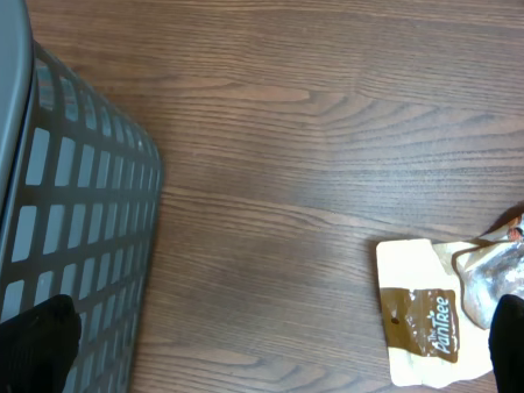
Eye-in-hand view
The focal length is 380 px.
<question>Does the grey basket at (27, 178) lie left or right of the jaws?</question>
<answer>Left, as far as I can tell.</answer>
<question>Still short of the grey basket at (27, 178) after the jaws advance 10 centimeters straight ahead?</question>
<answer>No</answer>
